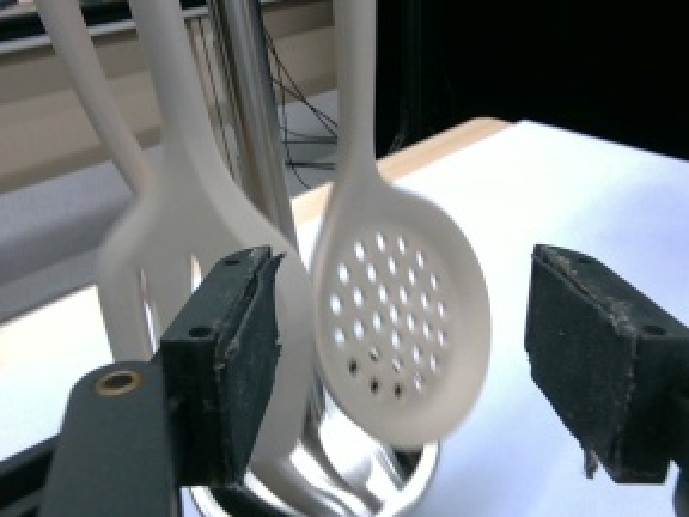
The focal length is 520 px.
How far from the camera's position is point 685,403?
7.0 centimetres

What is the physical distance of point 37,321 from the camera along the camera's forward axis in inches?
17.75

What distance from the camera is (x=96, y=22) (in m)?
0.965

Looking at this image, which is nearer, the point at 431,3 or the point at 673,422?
the point at 673,422

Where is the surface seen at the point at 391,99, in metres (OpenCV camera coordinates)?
(0.147, -0.498, 1.608)

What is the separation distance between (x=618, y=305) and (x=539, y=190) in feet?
1.591

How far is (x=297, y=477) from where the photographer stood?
0.905ft

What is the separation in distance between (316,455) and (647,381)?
239mm

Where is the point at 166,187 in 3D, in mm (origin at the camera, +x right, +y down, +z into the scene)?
(-59, -24, 174)

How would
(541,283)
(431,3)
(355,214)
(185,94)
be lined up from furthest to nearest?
1. (431,3)
2. (355,214)
3. (185,94)
4. (541,283)

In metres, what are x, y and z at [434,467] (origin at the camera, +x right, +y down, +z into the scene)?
(0.049, 0.113, 0.281)

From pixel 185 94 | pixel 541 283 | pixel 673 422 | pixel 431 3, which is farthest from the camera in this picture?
pixel 431 3

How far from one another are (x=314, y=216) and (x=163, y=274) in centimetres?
38.0

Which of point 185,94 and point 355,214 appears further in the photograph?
point 355,214

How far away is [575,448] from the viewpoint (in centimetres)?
28.5

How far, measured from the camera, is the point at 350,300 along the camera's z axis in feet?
0.678

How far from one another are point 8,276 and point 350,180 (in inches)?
74.31

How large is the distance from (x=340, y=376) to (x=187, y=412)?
0.438 feet

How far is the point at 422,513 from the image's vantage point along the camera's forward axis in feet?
0.869

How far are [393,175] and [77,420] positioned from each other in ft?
1.883

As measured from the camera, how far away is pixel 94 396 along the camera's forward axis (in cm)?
6.7

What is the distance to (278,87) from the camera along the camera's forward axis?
177.1 centimetres

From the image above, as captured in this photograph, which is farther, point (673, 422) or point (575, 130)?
point (575, 130)
